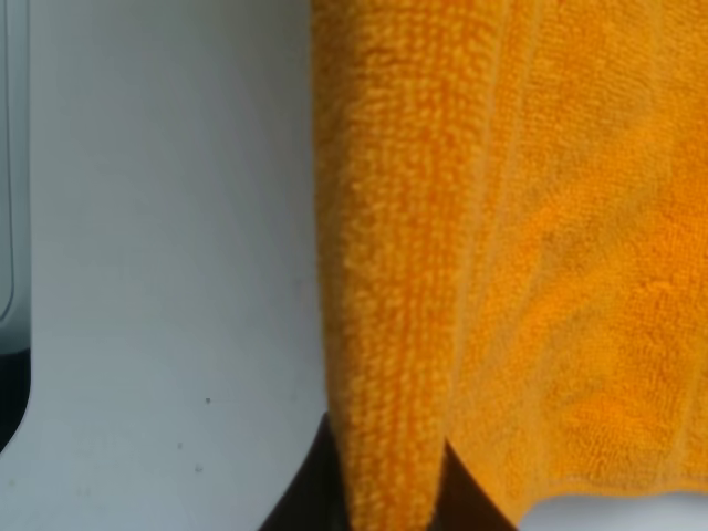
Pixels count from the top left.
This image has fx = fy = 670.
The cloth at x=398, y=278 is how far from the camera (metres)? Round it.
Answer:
0.10 m
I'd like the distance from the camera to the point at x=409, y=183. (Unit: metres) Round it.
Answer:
0.10 m
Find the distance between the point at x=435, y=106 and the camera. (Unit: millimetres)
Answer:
98 mm
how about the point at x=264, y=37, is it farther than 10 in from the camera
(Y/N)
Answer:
N
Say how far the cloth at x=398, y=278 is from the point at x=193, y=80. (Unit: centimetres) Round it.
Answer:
14 cm
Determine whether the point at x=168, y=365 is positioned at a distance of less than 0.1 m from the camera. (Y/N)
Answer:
N
